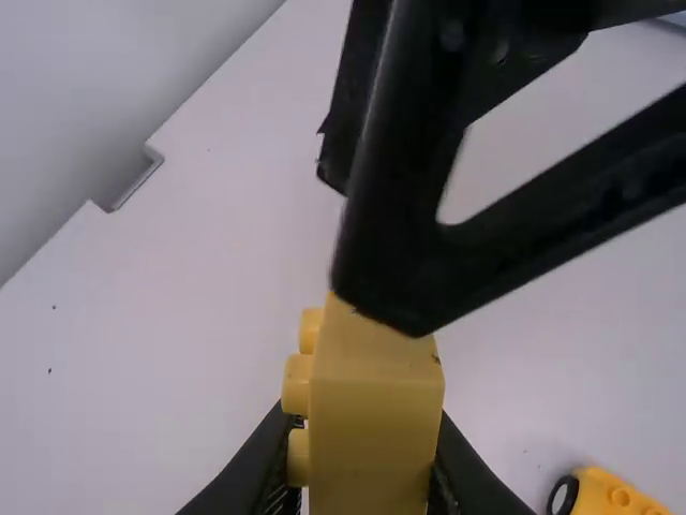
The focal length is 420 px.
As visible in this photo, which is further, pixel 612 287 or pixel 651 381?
pixel 612 287

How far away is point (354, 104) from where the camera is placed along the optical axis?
0.345ft

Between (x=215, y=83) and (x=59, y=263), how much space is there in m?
0.204

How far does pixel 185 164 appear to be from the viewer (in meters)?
0.351

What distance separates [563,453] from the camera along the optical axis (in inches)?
9.36

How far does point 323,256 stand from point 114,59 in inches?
9.11

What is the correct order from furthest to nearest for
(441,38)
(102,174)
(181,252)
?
(102,174)
(181,252)
(441,38)

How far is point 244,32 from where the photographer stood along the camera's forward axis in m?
0.412

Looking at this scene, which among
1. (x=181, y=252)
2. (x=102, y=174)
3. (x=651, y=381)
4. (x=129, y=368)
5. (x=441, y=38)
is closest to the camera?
(x=441, y=38)

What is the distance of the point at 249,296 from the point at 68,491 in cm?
16.7

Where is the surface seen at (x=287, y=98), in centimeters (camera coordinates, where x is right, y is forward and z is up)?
(-5.6, 36.3, 14.2)

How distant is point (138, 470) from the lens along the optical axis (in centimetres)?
26.4

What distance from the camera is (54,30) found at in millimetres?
288

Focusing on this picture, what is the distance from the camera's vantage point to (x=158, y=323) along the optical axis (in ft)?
0.985

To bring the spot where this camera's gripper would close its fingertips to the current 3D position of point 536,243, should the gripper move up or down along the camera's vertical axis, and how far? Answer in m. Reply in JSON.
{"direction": "up", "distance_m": 0.037}

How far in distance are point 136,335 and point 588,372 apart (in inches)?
11.91

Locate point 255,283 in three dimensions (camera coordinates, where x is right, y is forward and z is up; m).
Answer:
(-0.070, 0.302, -0.016)

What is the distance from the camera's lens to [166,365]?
0.944ft

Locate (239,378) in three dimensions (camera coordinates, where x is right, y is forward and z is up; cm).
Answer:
(-7.5, 27.8, -7.8)

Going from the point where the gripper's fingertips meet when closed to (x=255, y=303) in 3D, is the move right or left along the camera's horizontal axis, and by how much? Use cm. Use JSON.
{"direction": "left", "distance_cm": 6.9}

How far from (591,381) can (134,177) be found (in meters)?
0.374

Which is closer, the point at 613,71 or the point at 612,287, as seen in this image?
the point at 612,287

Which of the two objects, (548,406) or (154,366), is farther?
(154,366)

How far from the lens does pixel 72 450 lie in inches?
10.81

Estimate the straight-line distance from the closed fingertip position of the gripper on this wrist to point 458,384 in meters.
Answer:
0.181

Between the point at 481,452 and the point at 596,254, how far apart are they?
0.489 ft

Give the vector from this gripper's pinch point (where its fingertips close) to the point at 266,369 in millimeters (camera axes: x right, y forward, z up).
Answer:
(-57, 183, -37)
